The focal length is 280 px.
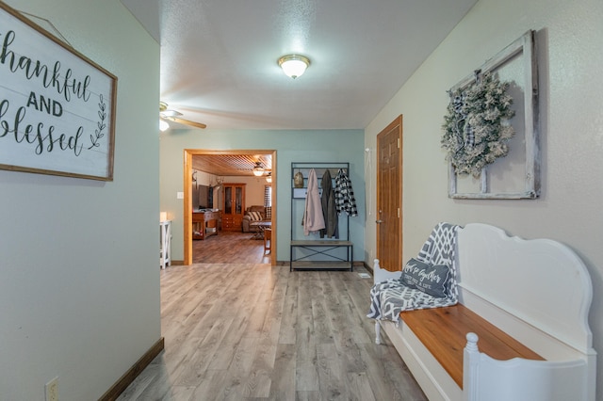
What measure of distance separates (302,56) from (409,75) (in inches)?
44.1

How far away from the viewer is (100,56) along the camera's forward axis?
5.09 feet

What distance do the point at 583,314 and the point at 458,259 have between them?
0.86 meters

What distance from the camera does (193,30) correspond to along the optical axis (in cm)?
208

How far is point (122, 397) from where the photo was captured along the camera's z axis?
1667mm

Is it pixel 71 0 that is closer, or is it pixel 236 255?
pixel 71 0

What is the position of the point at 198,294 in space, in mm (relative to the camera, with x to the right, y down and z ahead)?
(-1254, 1140, 3457)

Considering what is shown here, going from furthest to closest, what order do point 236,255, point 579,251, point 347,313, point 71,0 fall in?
point 236,255
point 347,313
point 71,0
point 579,251

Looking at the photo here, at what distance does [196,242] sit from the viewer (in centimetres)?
784

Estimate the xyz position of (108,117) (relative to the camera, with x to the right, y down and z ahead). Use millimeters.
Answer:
(-1067, -462, 1574)

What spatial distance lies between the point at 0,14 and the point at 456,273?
8.46 feet

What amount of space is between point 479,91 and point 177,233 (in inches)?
187

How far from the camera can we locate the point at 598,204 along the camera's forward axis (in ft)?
3.43

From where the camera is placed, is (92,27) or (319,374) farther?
(319,374)

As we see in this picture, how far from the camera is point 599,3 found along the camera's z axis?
1.05 m

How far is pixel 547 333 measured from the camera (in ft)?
3.93

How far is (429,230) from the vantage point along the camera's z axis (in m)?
2.45

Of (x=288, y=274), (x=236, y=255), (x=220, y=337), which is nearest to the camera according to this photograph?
(x=220, y=337)

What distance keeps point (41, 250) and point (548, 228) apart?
7.27 ft

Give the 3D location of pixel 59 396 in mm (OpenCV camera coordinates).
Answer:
(-1103, 897, 1298)

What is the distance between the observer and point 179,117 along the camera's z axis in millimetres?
4176

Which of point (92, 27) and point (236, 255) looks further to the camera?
point (236, 255)

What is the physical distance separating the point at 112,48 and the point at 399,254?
3021mm
